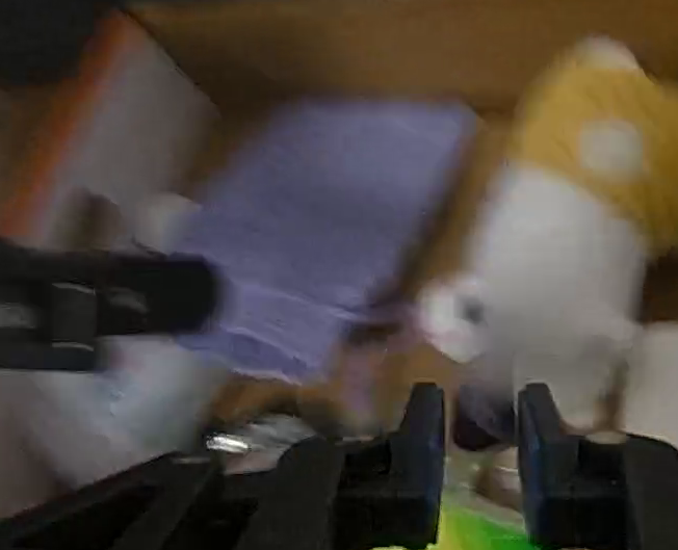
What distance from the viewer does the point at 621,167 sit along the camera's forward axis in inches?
8.06

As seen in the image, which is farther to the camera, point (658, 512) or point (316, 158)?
point (316, 158)

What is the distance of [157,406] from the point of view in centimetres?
25.4

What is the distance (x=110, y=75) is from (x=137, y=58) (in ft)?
0.06

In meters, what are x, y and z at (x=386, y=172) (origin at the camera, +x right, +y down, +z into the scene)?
(0.017, -0.038, 0.286)

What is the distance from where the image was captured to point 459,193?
0.29 metres

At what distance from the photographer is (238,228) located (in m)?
0.27

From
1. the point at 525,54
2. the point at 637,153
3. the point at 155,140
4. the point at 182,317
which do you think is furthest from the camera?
the point at 155,140

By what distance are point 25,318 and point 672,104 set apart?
0.592 feet

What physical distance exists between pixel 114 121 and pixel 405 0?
138 mm

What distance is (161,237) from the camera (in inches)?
12.55

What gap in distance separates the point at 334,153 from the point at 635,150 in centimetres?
12.7

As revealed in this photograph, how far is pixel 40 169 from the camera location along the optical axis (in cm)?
29.2

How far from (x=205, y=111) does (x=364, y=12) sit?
122 millimetres

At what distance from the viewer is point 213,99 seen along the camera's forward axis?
35.5cm

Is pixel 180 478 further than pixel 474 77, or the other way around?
pixel 474 77

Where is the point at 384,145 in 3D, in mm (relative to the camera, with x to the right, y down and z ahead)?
(17, -50, 295)

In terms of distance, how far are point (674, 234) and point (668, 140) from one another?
27 millimetres

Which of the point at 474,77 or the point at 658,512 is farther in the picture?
the point at 474,77

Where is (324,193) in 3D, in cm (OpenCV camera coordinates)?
(-0.5, -2.9, 28.0)

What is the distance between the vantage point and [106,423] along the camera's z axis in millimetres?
252

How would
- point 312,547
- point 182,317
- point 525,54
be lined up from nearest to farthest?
point 312,547 < point 182,317 < point 525,54

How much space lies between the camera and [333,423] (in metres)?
0.26
